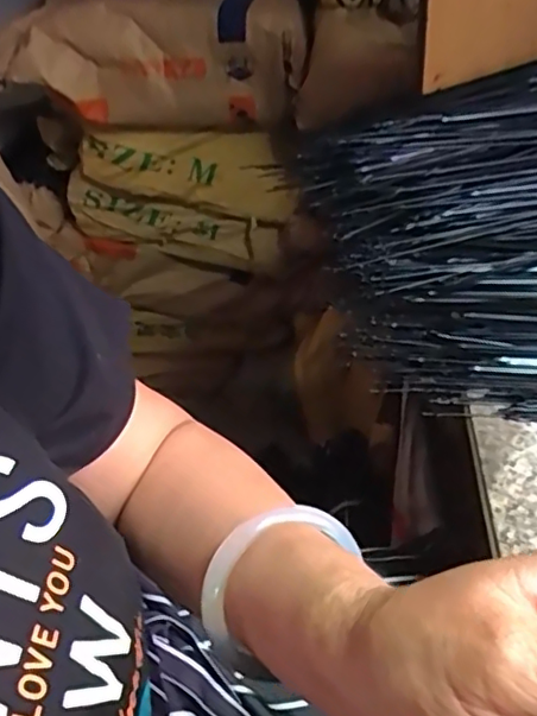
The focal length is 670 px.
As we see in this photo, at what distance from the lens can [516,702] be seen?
14.5cm

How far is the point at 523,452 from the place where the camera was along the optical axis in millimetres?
421

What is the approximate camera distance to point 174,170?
1.230 metres

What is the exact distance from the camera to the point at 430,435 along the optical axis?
0.884m

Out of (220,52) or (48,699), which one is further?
(220,52)

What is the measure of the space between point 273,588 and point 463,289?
329 millimetres

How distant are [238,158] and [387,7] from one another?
1.078 ft

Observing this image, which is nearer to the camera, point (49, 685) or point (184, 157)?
point (49, 685)

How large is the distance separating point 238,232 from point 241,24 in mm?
376

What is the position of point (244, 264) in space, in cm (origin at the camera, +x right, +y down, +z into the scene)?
(-5.0, -19.0, 135.5)

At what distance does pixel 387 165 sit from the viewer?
562 millimetres

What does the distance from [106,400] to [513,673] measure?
0.189 meters

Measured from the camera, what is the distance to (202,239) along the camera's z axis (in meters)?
1.329

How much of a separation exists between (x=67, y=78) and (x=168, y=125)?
0.180 meters

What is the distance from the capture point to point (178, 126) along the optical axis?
1.169 meters

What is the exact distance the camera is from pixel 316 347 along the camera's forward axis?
129.2 centimetres

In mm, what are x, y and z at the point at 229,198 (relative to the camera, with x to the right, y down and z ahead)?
(-71, -292, 1232)

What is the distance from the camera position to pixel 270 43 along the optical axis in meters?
1.044

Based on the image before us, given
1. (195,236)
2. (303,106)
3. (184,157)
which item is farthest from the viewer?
(195,236)

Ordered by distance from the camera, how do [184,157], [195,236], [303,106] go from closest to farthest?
[303,106], [184,157], [195,236]

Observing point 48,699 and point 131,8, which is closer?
point 48,699

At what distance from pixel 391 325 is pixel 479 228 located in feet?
0.356

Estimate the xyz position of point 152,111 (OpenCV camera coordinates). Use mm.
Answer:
(-197, -418, 1134)
